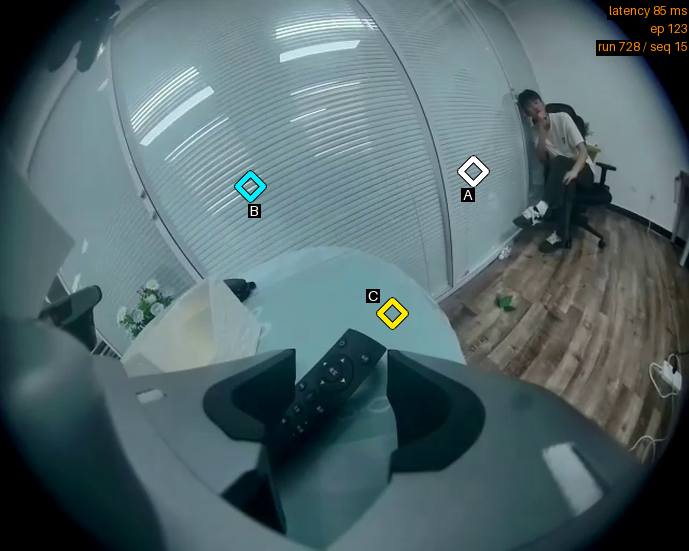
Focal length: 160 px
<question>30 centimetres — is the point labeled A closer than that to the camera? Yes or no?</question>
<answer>No</answer>
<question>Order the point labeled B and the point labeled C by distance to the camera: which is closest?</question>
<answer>Pretty sure it's the point labeled C.</answer>
